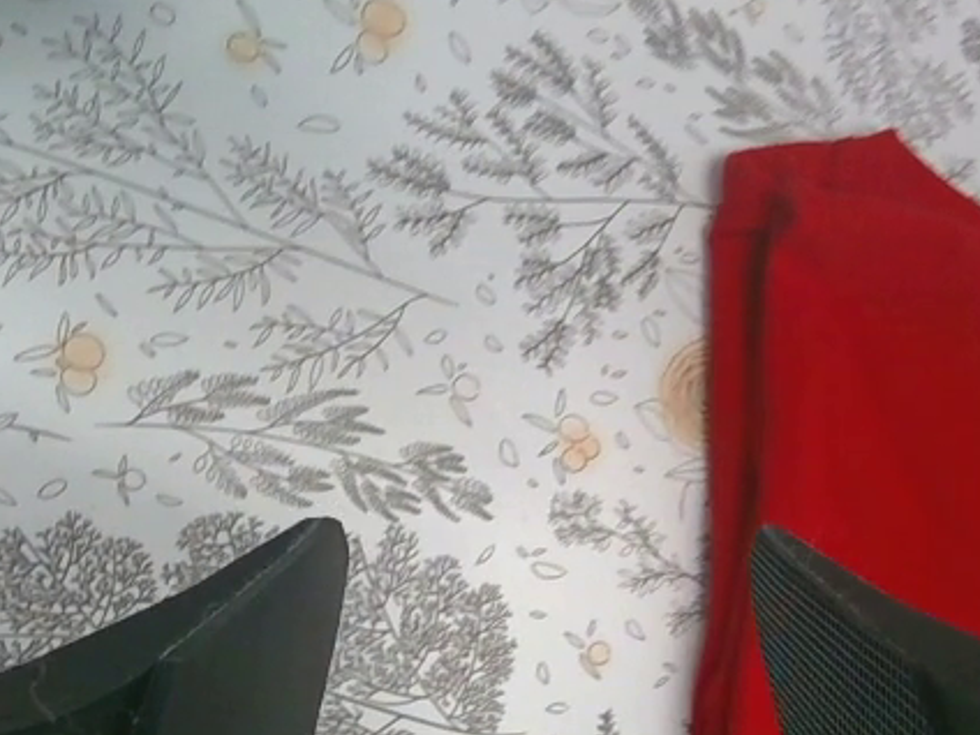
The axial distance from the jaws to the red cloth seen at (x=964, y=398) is 13.0 centimetres.
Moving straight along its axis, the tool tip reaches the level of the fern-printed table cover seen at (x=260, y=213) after 13.2 centimetres.
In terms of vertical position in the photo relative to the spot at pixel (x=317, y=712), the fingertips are further up.
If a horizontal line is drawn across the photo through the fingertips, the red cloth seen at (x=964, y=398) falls above it.
